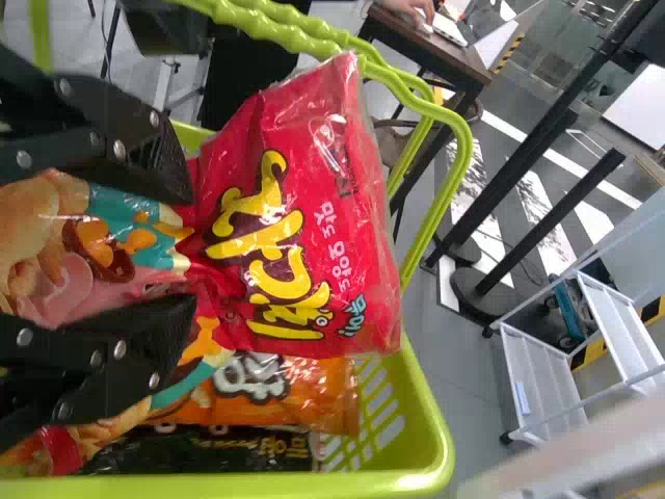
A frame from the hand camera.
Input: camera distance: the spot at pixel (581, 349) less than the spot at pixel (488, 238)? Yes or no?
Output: Yes
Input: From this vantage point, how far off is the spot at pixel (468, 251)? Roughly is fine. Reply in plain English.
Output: The photo places the spot at pixel (468, 251) at a depth of 7 feet.
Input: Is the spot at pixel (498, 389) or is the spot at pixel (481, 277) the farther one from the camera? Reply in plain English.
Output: Comparing the spot at pixel (481, 277) and the spot at pixel (498, 389), the more distant object is the spot at pixel (481, 277).
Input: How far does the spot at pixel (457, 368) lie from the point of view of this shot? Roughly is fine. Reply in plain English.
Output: The distance between the lens and the spot at pixel (457, 368) is 5 feet.
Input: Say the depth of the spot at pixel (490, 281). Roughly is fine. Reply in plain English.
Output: Looking through the camera, the spot at pixel (490, 281) is about 6 feet away.
